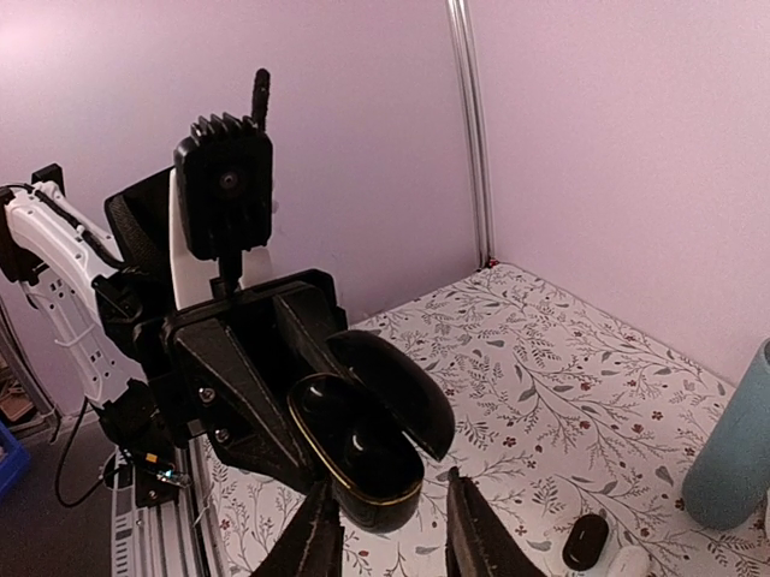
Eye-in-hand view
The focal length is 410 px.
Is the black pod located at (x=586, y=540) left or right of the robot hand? Right.
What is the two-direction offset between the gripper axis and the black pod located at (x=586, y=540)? Right by 199 millimetres, then down by 280 millimetres.
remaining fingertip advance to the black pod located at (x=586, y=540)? 120 millimetres.
